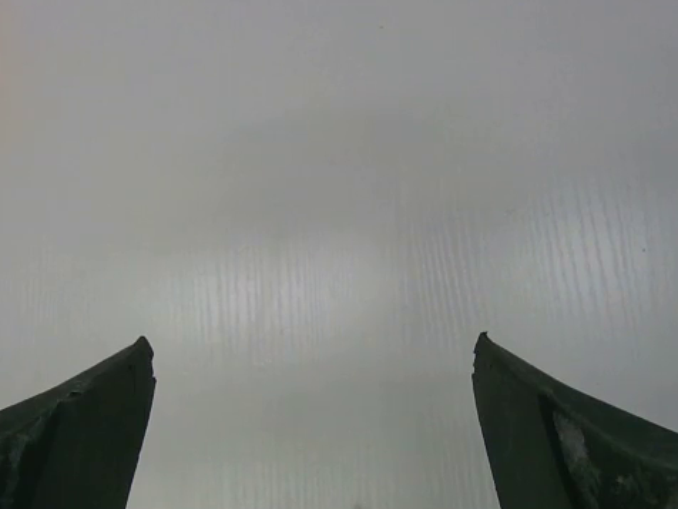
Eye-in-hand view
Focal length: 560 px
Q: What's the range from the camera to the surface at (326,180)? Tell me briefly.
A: Relative to the camera, the surface at (326,180) sits at a depth of 0.320 m.
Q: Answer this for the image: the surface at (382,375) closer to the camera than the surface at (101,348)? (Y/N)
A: Y
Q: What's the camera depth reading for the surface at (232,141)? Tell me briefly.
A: The estimated depth of the surface at (232,141) from the camera is 0.340 m.
